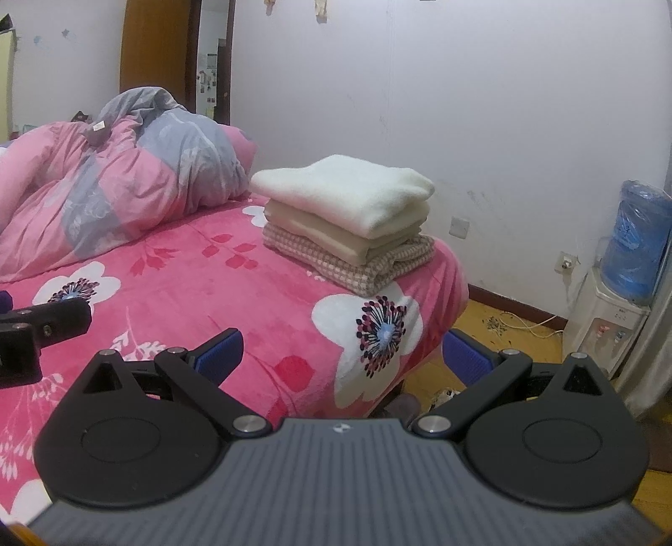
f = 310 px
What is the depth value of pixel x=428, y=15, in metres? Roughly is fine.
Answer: 1.04 metres
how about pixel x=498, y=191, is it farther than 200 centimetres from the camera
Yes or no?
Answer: no
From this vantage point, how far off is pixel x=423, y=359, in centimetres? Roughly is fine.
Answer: 61 centimetres
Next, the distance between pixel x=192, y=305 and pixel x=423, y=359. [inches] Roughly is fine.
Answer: 18 inches
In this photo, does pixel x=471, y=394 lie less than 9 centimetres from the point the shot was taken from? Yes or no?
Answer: yes
